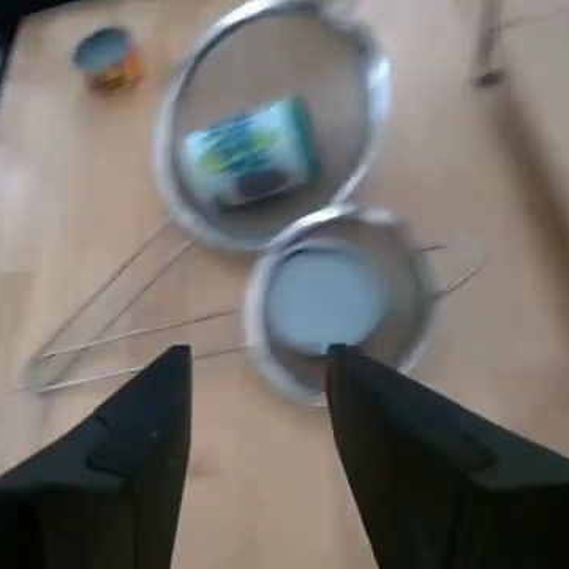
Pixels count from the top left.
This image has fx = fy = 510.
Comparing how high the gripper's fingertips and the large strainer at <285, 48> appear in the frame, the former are lower.
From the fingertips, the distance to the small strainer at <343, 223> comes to 21.5 cm.
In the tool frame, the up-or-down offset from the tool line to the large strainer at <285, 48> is 8.6 cm up.
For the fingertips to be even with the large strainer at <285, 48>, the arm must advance 30.6 cm.
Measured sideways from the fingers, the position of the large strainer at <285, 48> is 3.9 cm right.
